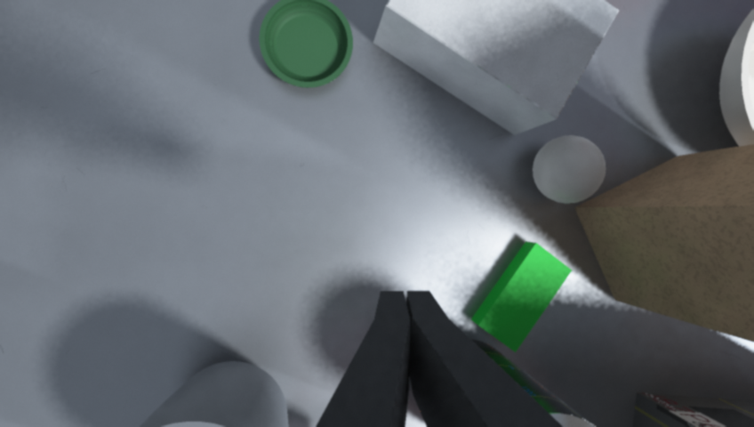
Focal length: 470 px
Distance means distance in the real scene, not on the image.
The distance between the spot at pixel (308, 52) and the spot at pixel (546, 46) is 14 cm.
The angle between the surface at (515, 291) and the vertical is 90°.
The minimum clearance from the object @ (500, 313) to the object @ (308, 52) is 16 cm.
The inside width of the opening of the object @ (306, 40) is 5 cm.
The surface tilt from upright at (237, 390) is 3°.
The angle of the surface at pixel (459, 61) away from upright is 0°.
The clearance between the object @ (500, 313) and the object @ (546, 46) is 7 cm.
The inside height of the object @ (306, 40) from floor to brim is 1 cm.
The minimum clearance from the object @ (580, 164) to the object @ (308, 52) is 13 cm.
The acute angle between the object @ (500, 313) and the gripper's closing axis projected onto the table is 53°.
